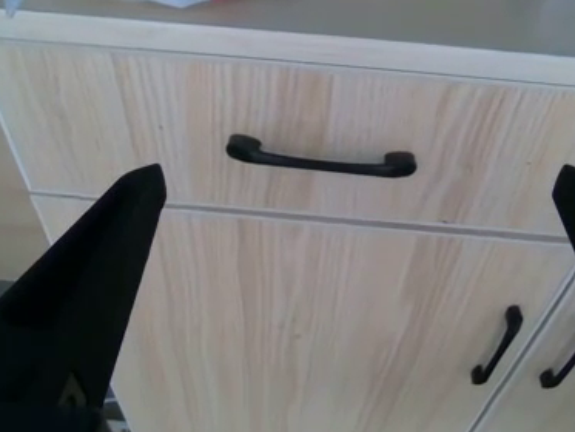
The point at (x=421, y=62) is it farther from camera than the point at (x=90, y=226)?
Answer:
yes
From this vantage point, how far off is the point at (x=250, y=189)? Tell me briefly.
Answer:
About 37.1 cm from the camera.
What's the depth to the drawers at (x=341, y=107)? Tell me briefly.
Answer:
Roughly 31.5 cm.
How far from the point at (x=457, y=337) is the drawers at (x=341, y=107)? Tell me briefly.
Answer:
Just about 27.1 cm.
Let me know the depth of the point at (x=199, y=34). Tell me briefly.
Answer:
It's roughly 28.9 cm from the lens.
Seen from the camera, which is farther off, the point at (x=127, y=190) or the point at (x=401, y=312)? Tell me briefly.
Answer:
I'd go with the point at (x=401, y=312).
What is the distance between the camera and the point at (x=457, y=337)? Tell me briefly.
Answer:
47.0 cm.
